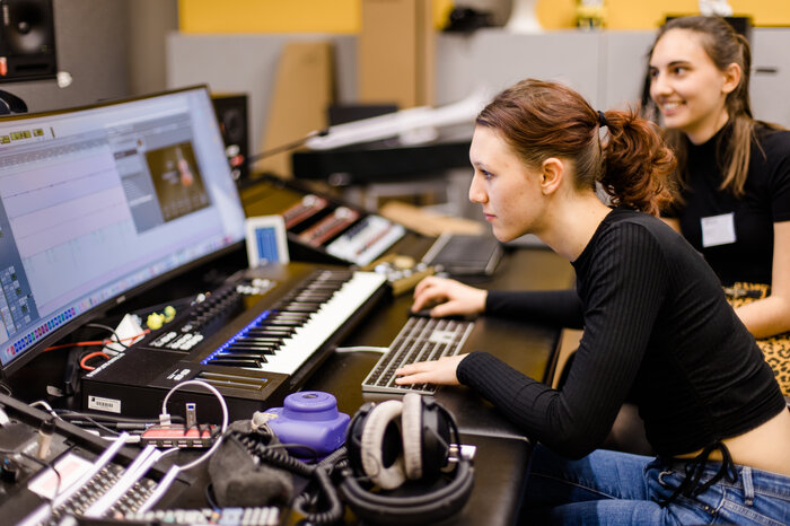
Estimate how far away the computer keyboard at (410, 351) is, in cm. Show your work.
Edge pixels: (362, 392), (474, 323)
Real size: about 25.9 cm
Size in pixels = sqrt((474 - 362)^2 + (392 - 323)^2) = 132 px
Focal length: about 780 px
Depth = focal length * real size / size in pixels = 780 * 25.9 / 132 = 153.0 cm
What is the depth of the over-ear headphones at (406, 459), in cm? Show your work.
Edge pixels: (343, 473), (474, 472)
Real size: about 17.1 cm
Size in pixels = sqrt((474 - 343)^2 + (473 - 472)^2) = 131 px
Depth = focal length * real size / size in pixels = 780 * 17.1 / 131 = 101.8 cm
